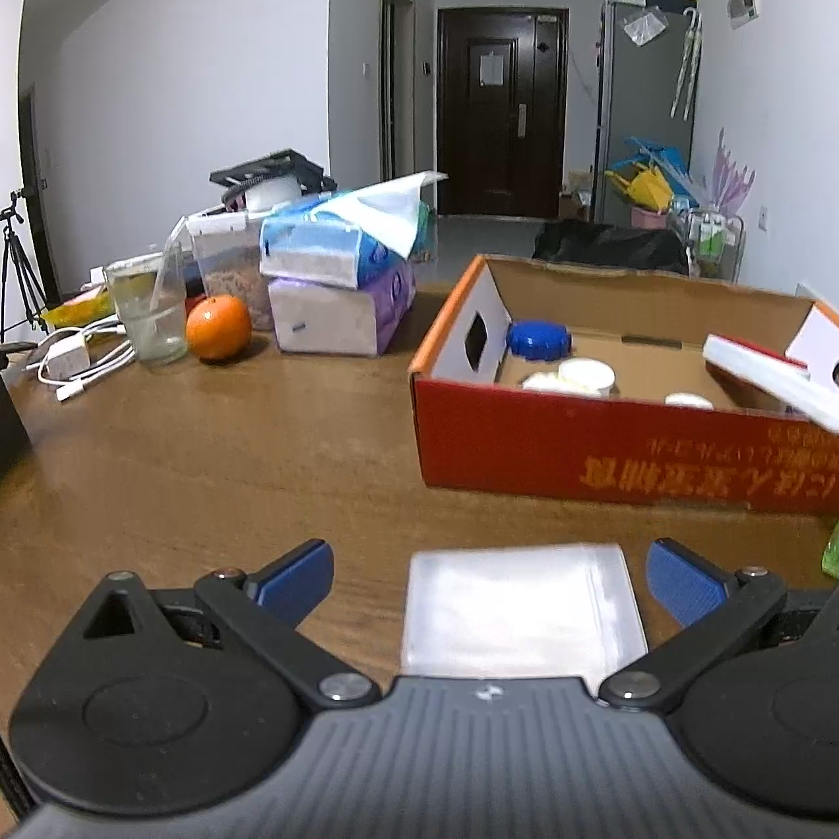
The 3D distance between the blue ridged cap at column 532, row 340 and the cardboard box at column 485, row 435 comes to 0.170m.
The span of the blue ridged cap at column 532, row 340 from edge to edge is 0.052m.
